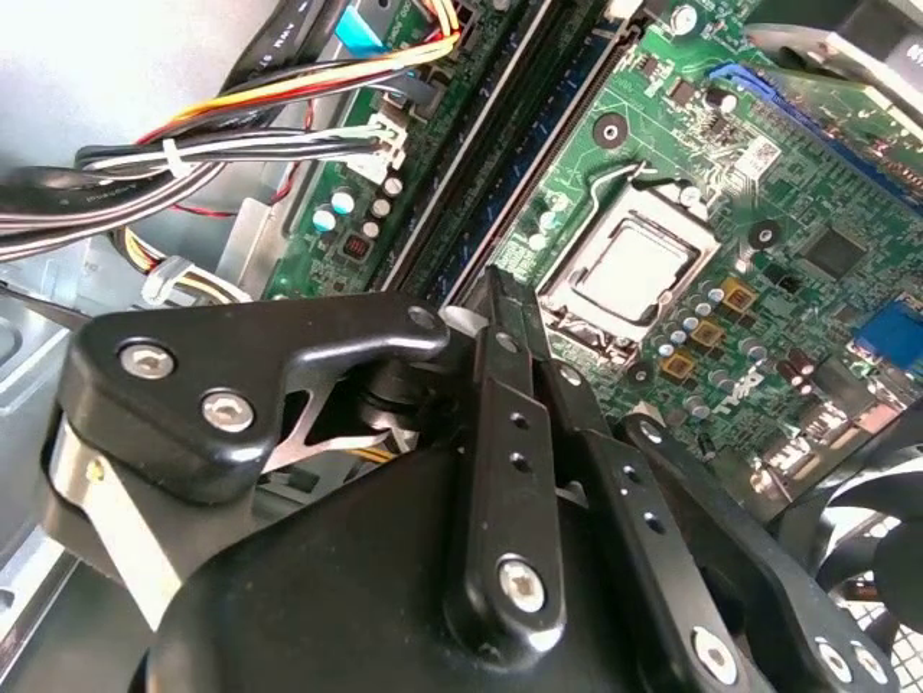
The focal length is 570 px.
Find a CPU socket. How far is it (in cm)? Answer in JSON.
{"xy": [620, 275], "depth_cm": 21.9}
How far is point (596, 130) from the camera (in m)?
0.195
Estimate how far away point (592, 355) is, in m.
0.243
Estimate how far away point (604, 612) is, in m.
0.075
